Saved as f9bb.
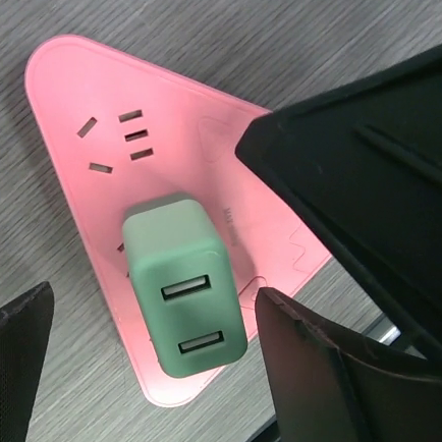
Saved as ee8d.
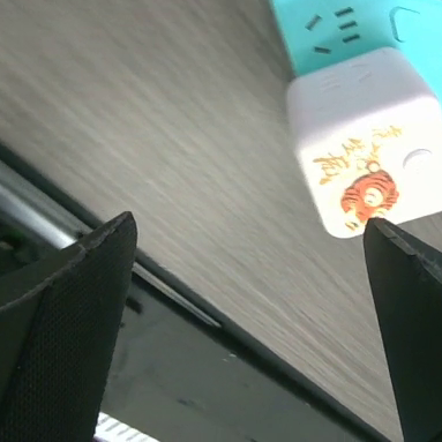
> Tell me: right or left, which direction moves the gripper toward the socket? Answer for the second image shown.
Right
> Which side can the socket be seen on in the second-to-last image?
Left
